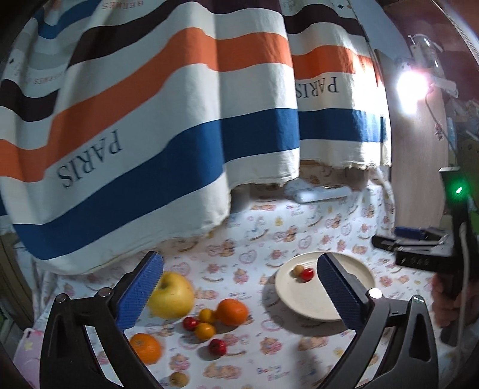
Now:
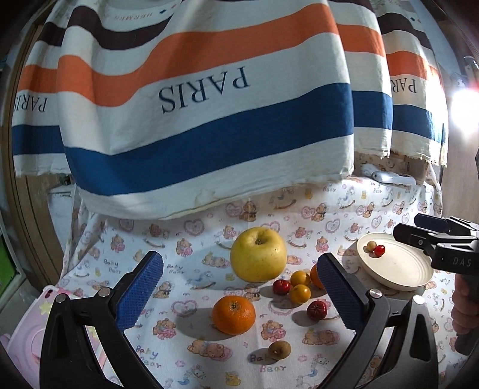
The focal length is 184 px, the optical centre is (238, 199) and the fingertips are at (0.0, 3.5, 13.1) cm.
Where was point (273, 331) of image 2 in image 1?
[179, 363]
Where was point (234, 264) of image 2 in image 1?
[147, 305]
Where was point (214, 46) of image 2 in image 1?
[94, 112]
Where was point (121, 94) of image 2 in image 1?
[39, 170]
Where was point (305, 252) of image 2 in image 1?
[222, 285]
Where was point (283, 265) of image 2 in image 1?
[189, 304]
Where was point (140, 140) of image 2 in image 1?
[56, 213]
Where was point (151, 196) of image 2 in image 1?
[72, 257]
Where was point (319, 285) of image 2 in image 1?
[225, 322]
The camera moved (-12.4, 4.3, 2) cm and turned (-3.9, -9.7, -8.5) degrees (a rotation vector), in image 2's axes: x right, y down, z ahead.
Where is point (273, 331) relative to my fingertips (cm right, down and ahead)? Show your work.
Same point in image 1: (179, 363)
Lens distortion: too large to triangulate
Estimated depth ≈ 17.7 cm
Right of the camera ≈ 4.2 cm
Down from the camera ≈ 15.8 cm
Offset = (right, down, depth) − fingertips = (4.2, 15.8, 17.7) − (0.0, 3.5, 13.1) = (4.2, 12.3, 4.6) cm
Between the fingers? no
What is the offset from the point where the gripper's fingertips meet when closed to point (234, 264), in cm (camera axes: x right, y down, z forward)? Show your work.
Same point in image 1: (147, 305)
Lens distortion: too large to triangulate
Estimated depth ≈ 25.3 cm
Right of the camera ≈ -0.6 cm
Down from the camera ≈ 9.3 cm
Offset = (right, down, depth) − fingertips = (-0.6, 9.3, 25.3) − (0.0, 3.5, 13.1) = (-0.6, 5.8, 12.2) cm
Between the fingers? no
